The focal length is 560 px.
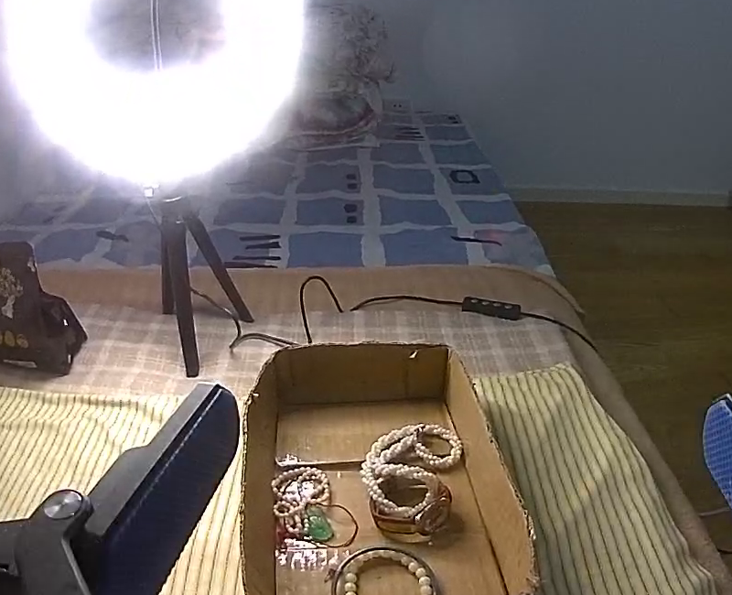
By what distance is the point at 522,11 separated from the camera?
155.6 cm

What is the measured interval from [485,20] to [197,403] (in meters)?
1.758

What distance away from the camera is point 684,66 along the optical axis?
1606 millimetres

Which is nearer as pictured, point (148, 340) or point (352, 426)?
point (352, 426)

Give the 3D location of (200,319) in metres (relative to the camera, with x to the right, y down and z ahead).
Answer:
(-0.196, 0.030, 0.649)

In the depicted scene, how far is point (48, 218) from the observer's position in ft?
3.102

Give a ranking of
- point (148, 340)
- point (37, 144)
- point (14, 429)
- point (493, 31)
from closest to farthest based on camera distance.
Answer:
1. point (14, 429)
2. point (148, 340)
3. point (37, 144)
4. point (493, 31)

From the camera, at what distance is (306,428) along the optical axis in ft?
1.599

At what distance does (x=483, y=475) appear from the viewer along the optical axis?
1.335 ft

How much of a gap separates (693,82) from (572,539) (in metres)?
1.856

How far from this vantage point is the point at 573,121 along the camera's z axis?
1741 millimetres

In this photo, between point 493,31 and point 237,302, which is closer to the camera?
point 237,302

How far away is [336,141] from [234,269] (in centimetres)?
64.9

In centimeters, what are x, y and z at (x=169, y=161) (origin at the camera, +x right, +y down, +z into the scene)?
(-19.4, -12.5, 51.4)

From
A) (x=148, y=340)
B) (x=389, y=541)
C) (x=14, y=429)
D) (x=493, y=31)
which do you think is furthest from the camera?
(x=493, y=31)

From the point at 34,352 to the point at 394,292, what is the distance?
43.7 centimetres

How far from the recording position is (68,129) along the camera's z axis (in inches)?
18.82

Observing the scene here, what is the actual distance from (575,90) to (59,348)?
1702mm

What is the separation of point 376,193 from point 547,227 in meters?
0.855

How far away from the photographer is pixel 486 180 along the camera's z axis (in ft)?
3.702

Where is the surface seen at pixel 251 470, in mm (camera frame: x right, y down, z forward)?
(-85, 124, 386)

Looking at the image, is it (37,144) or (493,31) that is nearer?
(37,144)

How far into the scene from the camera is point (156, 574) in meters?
0.084
